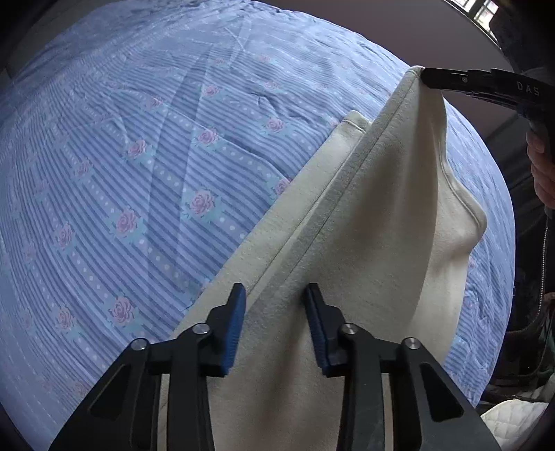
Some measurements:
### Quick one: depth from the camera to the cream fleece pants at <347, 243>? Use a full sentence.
The distance between the lens and the cream fleece pants at <347, 243> is 119 mm.

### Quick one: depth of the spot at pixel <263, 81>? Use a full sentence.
The distance between the lens and the spot at pixel <263, 81> is 199 mm.

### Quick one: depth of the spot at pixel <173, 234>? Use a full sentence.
The distance between the lens and the spot at pixel <173, 234> is 140 mm.

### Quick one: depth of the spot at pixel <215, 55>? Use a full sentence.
The distance between the lens and the spot at pixel <215, 55> is 206 mm.

